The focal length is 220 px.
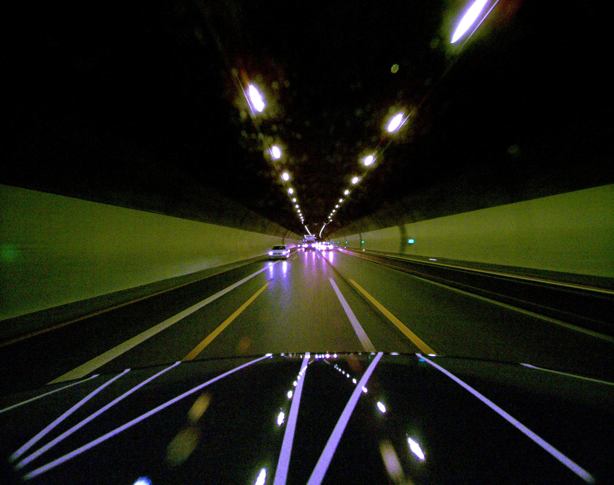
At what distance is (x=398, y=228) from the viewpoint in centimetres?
2403

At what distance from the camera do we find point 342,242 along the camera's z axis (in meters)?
72.4

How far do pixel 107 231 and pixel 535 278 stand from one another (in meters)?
15.5

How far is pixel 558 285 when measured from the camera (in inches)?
281

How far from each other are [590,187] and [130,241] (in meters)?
16.6

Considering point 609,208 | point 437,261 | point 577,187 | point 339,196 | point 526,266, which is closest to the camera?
point 609,208

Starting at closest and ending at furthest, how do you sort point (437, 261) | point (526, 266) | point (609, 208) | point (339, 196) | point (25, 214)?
point (25, 214) < point (609, 208) < point (526, 266) < point (437, 261) < point (339, 196)

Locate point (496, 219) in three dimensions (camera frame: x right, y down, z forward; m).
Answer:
(9.84, -1.34, 11.27)

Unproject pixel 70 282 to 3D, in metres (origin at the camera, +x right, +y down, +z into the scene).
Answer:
(-6.81, 1.08, 6.17)

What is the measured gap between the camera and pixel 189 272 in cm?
1187

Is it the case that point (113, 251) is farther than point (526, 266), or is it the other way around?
point (526, 266)

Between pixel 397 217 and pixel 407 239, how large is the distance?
98.5 inches

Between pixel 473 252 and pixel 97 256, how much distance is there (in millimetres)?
17832

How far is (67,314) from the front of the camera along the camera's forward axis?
551 centimetres

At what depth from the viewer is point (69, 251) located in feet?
20.5

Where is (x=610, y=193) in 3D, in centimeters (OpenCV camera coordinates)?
(967, -166, 691)

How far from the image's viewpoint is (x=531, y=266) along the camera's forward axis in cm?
942

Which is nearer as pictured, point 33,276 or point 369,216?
point 33,276

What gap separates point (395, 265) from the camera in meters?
11.4

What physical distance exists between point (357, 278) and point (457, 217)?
9.33 m

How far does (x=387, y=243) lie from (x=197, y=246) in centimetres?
2249

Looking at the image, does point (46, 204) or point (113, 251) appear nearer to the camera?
point (46, 204)

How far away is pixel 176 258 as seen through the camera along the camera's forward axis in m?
11.1
